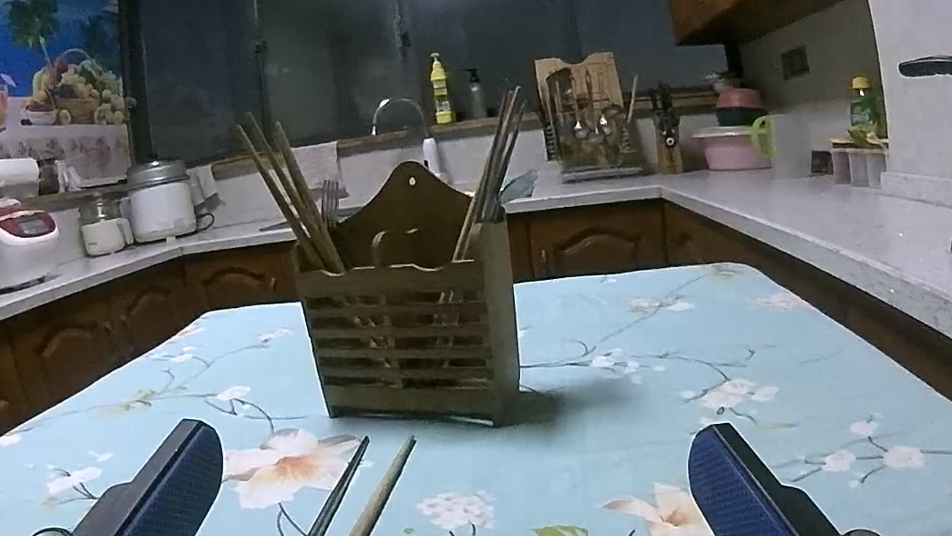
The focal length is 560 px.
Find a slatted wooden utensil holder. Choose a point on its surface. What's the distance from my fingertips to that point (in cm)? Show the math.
Where the fingertips would meet: at (456, 416), depth ≈ 12.9 cm
Slatted wooden utensil holder: at (412, 329), depth ≈ 38.2 cm
Ahead = object depth − fingertip depth = 38.2 − 12.9 = 25.3 cm
Right of the fingertips ≈ -2.8 cm
Down from the fingertips ≈ 1.0 cm
Straight-line distance = √(ahead² + right² + down²) = √(25.3² + (-2.8)² + 1.0²) = 25.5 cm
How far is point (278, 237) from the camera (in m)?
1.550
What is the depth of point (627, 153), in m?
1.739
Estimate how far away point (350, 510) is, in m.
0.288
